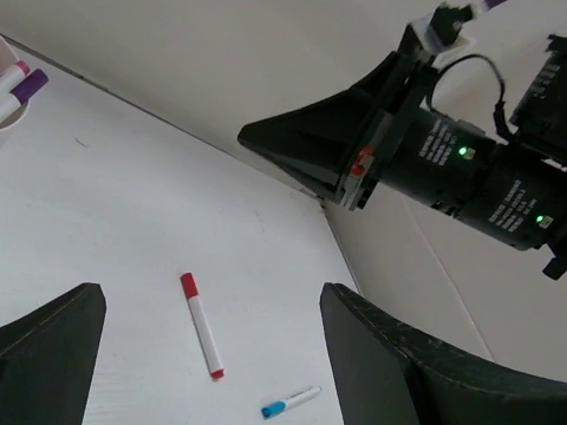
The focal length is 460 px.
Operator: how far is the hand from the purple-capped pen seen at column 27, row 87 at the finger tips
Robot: ~287 mm
